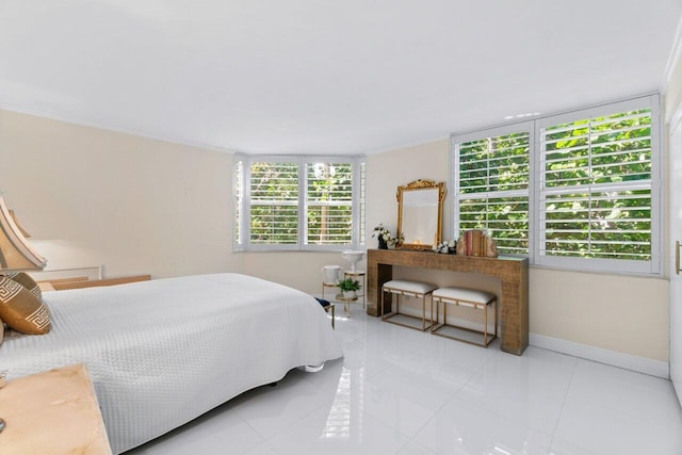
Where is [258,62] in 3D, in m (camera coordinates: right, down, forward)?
(-0.58, -1.16, 2.20)

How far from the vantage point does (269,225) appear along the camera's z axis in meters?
4.86

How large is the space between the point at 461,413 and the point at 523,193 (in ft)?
7.66

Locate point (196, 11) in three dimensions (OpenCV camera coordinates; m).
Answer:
(-0.78, -1.16, 1.68)

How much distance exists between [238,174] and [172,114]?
5.40ft

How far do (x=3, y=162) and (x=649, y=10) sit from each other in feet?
16.6

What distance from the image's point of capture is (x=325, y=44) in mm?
1978

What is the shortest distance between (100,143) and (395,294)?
4072mm

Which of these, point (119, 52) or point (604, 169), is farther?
point (604, 169)

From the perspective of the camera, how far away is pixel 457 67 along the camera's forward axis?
2254mm

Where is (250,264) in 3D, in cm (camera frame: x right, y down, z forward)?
(-139, 57, 482)

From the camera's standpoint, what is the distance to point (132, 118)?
336cm

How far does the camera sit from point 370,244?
4746 mm

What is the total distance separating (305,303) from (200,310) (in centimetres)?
80

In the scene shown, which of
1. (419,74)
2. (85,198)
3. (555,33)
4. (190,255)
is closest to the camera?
(555,33)

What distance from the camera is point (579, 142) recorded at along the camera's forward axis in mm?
2986

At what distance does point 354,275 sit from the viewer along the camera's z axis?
4.33m

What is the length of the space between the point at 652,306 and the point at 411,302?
7.62ft

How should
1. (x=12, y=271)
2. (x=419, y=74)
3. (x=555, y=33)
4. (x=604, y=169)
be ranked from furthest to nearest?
(x=604, y=169)
(x=419, y=74)
(x=555, y=33)
(x=12, y=271)

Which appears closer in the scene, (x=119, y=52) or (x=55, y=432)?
(x=55, y=432)

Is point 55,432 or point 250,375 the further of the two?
point 250,375

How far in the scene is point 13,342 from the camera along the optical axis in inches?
61.2

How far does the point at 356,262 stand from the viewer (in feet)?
14.7
